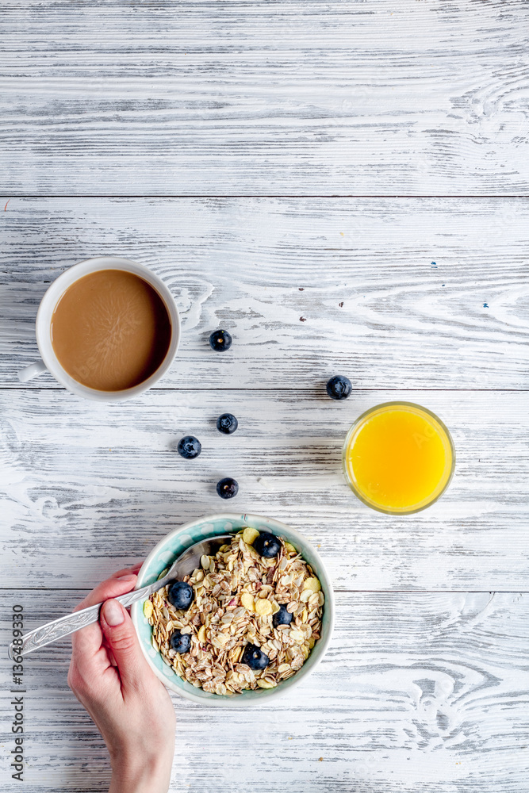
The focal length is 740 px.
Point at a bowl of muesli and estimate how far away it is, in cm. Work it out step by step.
Pixel: (235, 612)
Endpoints: (151, 666), (320, 558)
Size in pixels = √((320 − 151)² + (666 − 558)²) = 201 px
Physical size ≈ 13.3 cm
Depth = focal length × physical size / size in pixels = 740 × 13.3 / 201 = 49.0 cm
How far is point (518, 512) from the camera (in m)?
0.542
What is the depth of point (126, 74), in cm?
53.6
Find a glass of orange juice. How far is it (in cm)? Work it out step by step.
Pixel: (398, 457)
Endpoints: (383, 403), (413, 511)
Size in pixels = √((413 − 383)² + (511 − 403)²) = 112 px
Physical size ≈ 7.7 cm
Depth = focal length × physical size / size in pixels = 740 × 7.7 / 112 = 50.9 cm
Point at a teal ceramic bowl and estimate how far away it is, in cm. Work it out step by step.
Pixel: (175, 550)
Endpoints: (208, 515), (247, 706)
Size in pixels = √((247 − 208)² + (706 − 515)²) = 195 px
Physical size ≈ 12.8 cm
Depth = focal length × physical size / size in pixels = 740 × 12.8 / 195 = 48.6 cm
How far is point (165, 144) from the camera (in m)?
0.536
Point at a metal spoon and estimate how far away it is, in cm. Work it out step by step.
Pixel: (124, 599)
Endpoints: (10, 655), (231, 538)
Size in pixels = √((231 − 10)² + (655 − 538)²) = 250 px
Physical size ≈ 16.4 cm
Depth = focal length × physical size / size in pixels = 740 × 16.4 / 250 = 48.5 cm
